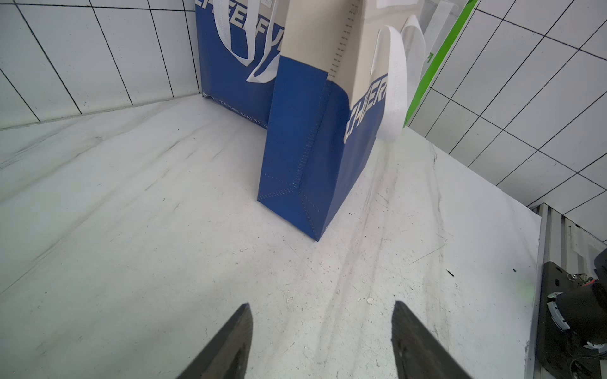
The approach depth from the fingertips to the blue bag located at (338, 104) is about 13.8 cm.
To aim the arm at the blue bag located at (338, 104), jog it 2.1 cm right and 6.7 cm up.
